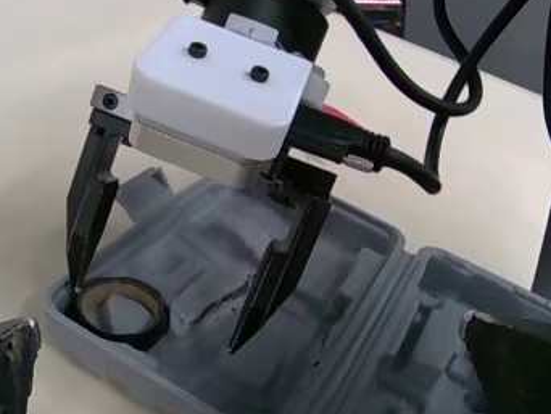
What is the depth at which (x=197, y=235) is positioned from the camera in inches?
12.80

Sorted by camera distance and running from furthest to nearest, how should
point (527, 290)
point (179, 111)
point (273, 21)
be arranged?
point (527, 290) > point (273, 21) > point (179, 111)

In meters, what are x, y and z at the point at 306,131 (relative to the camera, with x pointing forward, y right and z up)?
(0.203, 0.009, 0.023)

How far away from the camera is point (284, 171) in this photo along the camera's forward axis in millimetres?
245

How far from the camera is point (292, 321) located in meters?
0.30

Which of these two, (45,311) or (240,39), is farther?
(45,311)

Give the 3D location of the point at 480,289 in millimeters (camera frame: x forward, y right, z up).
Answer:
(366, 114, -46)

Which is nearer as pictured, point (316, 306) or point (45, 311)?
point (45, 311)

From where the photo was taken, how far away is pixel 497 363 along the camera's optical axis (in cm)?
9.7

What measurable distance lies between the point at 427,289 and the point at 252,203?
107 mm

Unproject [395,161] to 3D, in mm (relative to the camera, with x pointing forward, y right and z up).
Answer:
(226, 41, 15)

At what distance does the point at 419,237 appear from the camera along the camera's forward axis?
411mm

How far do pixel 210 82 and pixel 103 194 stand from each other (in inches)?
3.95

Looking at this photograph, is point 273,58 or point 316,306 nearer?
point 273,58

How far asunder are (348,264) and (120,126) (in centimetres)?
16.0

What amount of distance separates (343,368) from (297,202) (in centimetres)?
7.7

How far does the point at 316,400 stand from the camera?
9.85 inches

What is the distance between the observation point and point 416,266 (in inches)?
14.17

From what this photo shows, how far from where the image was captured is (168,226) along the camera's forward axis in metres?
0.32

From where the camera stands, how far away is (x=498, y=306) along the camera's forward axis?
0.36 meters

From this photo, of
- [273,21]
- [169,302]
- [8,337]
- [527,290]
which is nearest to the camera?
[8,337]
